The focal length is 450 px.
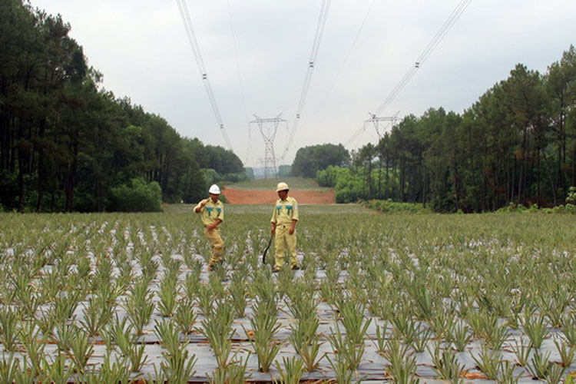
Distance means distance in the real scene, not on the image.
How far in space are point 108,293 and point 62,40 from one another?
128ft

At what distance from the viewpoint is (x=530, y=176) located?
50.7 meters

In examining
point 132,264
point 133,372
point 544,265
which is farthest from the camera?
point 132,264

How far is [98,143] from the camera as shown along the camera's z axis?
48250 mm

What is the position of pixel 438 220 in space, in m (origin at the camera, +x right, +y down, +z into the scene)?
(8.01, 1.49, 24.12)

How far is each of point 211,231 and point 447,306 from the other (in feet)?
17.0

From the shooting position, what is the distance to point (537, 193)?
49219 millimetres

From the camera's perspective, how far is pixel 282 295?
19.1 feet

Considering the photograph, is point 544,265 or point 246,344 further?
point 544,265

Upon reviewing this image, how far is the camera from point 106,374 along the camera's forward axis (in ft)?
9.69

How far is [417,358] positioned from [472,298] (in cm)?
191

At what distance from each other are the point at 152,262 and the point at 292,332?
442cm

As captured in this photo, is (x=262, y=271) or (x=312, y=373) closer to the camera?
(x=312, y=373)

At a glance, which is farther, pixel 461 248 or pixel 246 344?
pixel 461 248

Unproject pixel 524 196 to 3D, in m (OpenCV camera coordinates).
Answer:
(27.93, 0.59, 53.59)

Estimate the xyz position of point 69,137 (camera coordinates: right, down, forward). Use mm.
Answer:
(-19959, -5016, 41531)

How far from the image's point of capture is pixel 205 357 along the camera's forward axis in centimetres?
372

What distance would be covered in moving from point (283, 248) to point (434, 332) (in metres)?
4.66

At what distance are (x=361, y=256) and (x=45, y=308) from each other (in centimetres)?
632

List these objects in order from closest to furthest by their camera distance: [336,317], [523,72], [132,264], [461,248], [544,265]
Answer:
[336,317] < [544,265] < [132,264] < [461,248] < [523,72]

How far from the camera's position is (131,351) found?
134 inches

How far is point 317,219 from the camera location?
27.1 m

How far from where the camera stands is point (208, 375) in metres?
3.26
